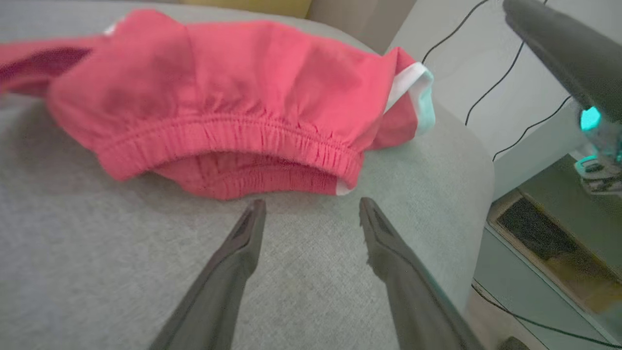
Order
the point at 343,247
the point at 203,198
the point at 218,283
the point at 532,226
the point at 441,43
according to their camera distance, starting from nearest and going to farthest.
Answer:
1. the point at 218,283
2. the point at 203,198
3. the point at 343,247
4. the point at 532,226
5. the point at 441,43

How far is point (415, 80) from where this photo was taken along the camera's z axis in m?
0.188

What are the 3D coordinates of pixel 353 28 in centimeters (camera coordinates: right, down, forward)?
(10.9, -41.5, 61.8)

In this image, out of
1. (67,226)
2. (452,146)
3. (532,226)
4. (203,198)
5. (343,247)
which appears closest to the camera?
(67,226)

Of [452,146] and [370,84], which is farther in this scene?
[452,146]

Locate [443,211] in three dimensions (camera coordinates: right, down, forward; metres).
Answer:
(0.139, 0.027, 0.247)

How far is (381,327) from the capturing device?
0.143 metres

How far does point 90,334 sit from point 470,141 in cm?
50.2

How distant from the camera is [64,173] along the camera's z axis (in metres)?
0.111

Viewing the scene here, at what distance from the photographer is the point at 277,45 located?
0.124 m

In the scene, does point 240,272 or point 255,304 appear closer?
point 240,272

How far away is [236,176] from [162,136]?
0.044 m

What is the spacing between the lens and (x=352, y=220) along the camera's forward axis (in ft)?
0.588

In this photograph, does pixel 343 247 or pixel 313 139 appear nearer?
pixel 313 139

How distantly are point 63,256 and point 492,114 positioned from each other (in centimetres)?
90.9

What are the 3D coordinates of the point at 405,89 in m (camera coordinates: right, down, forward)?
(0.074, -0.077, 0.188)

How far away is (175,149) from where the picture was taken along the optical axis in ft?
0.333

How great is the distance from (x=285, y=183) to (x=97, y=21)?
0.775 feet

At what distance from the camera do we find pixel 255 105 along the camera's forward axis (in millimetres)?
113

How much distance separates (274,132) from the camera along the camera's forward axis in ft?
0.386

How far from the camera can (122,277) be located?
99 mm

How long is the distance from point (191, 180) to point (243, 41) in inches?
2.86

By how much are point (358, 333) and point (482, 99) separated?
2.669 ft
